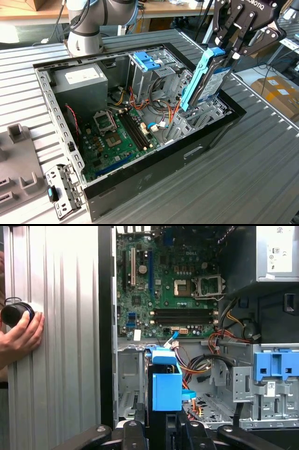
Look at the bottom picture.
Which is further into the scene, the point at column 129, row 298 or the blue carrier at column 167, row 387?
The point at column 129, row 298
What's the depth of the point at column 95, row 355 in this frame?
46.0 cm
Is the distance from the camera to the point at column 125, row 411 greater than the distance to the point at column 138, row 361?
No
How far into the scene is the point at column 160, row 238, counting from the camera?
43.7 cm
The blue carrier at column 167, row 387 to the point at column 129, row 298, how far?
35.0 cm
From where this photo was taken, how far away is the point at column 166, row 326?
44.1 cm
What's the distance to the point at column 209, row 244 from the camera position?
43.6 cm
